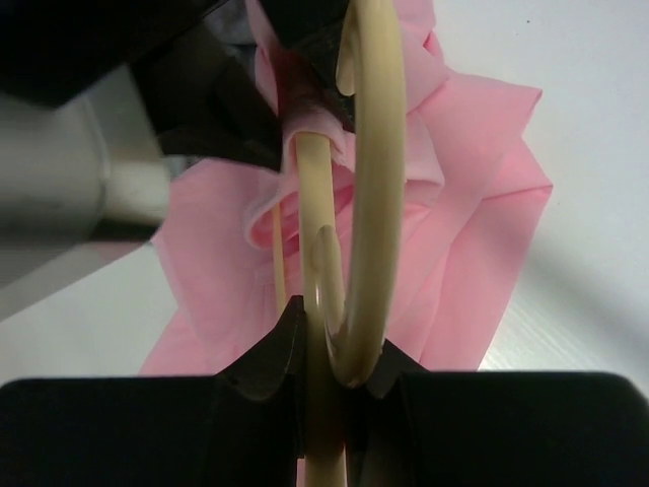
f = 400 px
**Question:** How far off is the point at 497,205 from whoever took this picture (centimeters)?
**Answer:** 26.6cm

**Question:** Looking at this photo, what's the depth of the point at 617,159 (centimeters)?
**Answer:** 25.8cm

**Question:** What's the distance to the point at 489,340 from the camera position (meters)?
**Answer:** 0.244m

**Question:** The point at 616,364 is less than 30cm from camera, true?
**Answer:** yes

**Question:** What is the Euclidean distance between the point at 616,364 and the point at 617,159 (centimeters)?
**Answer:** 13.1cm

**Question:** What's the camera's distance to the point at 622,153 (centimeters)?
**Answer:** 25.8cm

